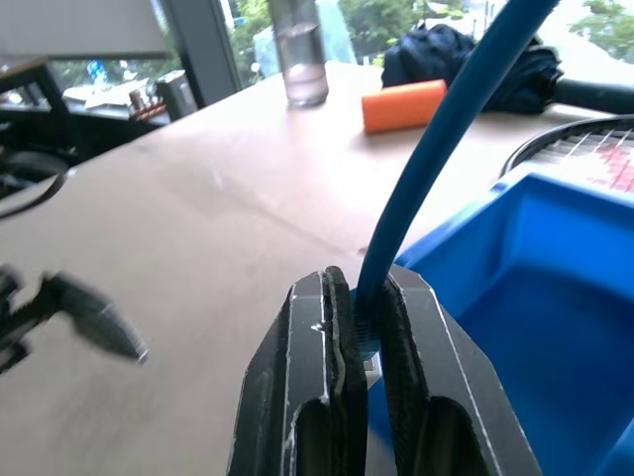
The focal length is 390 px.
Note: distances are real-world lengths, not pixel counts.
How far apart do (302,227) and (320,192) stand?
0.065 metres

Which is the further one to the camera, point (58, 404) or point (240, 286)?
point (240, 286)

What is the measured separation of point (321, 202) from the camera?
0.417 metres

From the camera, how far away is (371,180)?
17.08 inches

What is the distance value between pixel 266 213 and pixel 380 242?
1.138 feet

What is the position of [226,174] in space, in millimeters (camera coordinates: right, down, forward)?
(-112, -83, 510)

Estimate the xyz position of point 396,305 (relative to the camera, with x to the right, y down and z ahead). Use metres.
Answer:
(0.016, 0.013, 0.075)

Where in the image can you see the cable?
(436, 149)

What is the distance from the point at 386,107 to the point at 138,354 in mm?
436

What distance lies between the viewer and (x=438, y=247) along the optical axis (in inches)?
8.43

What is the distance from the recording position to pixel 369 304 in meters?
0.084

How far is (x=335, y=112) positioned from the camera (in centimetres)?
61.8

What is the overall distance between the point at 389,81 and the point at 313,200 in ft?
0.849

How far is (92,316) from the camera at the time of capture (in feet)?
0.639

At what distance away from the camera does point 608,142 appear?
1.308 ft

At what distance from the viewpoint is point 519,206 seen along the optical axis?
267 mm

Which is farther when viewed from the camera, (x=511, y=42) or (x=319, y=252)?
(x=319, y=252)

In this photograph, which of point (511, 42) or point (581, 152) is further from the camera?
point (581, 152)
